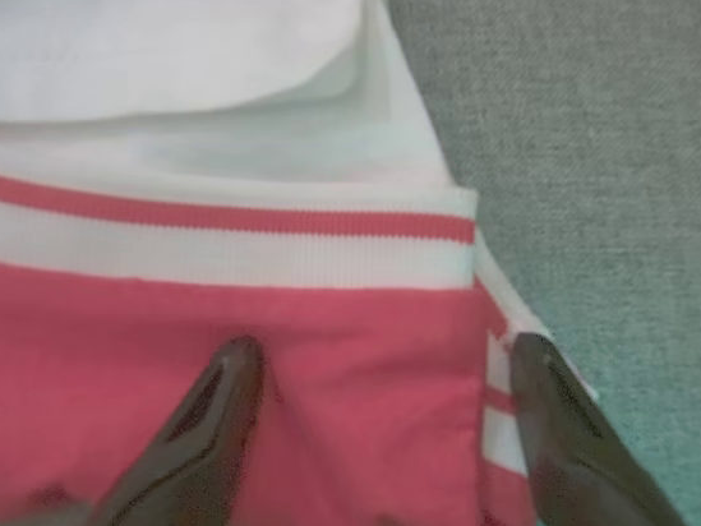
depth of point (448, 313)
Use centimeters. Approximately 9.3 cm.
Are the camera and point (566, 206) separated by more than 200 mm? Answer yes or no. no
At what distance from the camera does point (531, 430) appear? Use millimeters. That's 87 mm.
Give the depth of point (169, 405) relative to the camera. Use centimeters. I'd estimate 10.0 cm.
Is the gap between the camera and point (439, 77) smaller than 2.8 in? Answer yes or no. no
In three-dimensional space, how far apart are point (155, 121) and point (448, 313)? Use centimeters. About 5.8 cm apart.
